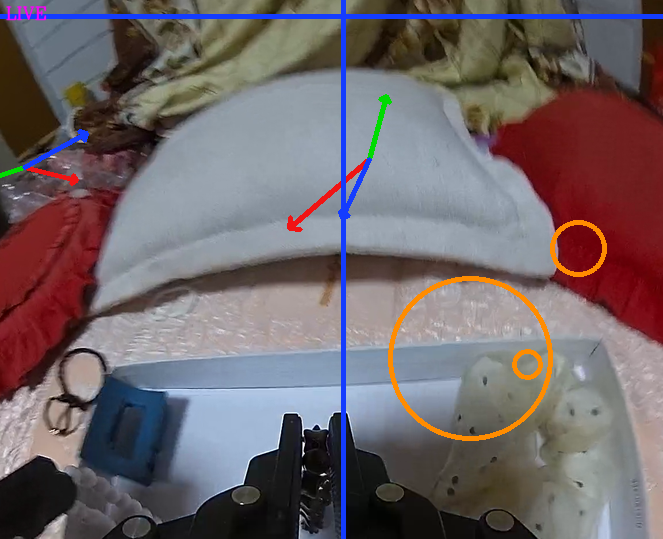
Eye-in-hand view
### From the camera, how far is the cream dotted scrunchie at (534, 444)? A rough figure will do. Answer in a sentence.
In camera coordinates, the cream dotted scrunchie at (534, 444) has a depth of 138 millimetres.

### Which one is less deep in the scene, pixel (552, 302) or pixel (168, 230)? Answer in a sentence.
Checking pixel (552, 302) against pixel (168, 230), the one with less depth is pixel (552, 302).

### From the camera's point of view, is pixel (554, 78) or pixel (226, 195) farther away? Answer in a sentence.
Of pixel (226, 195) and pixel (554, 78), the more remote from the camera is pixel (554, 78).

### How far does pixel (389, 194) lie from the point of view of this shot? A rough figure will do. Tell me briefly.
The z-distance from the camera to pixel (389, 194) is 229 millimetres.

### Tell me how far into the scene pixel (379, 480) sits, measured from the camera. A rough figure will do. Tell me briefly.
Pixel (379, 480) has a depth from the camera of 79 millimetres.

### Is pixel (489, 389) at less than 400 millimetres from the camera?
yes

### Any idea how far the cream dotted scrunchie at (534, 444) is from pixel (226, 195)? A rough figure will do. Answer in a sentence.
The real-world distance between the cream dotted scrunchie at (534, 444) and pixel (226, 195) is approximately 255 millimetres.

